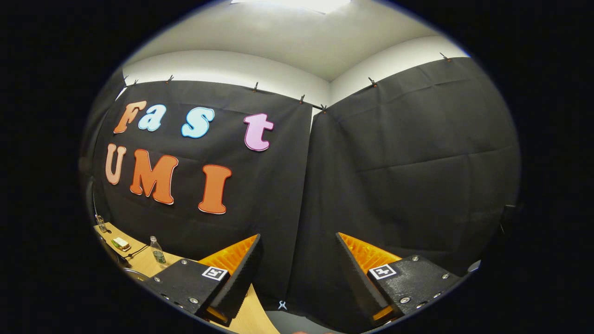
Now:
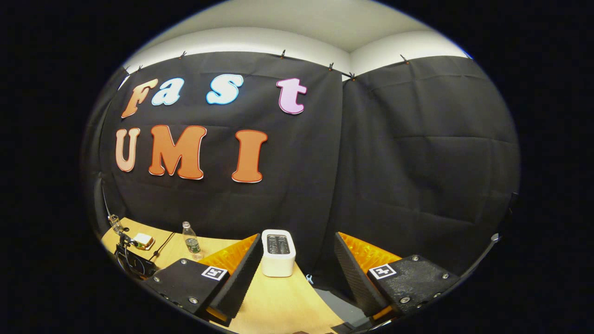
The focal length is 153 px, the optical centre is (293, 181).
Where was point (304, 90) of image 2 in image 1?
[271, 126]
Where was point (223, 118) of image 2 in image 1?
[193, 152]
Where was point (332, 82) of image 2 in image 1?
[302, 116]
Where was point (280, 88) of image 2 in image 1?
[247, 124]
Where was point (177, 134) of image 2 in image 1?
[155, 161]
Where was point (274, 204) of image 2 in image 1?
[237, 237]
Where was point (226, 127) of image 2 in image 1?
[195, 160]
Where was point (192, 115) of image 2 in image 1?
[168, 145]
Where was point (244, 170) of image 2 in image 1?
[209, 201]
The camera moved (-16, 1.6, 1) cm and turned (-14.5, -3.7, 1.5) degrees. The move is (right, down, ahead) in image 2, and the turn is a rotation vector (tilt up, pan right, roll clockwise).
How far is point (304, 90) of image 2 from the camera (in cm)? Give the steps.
In image 1: (271, 126)
Lens distortion: too large to triangulate
Depth by eye: about 74.9 cm
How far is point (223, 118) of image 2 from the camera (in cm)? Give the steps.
In image 1: (193, 152)
Lens distortion: too large to triangulate
Depth by eye: about 66.4 cm
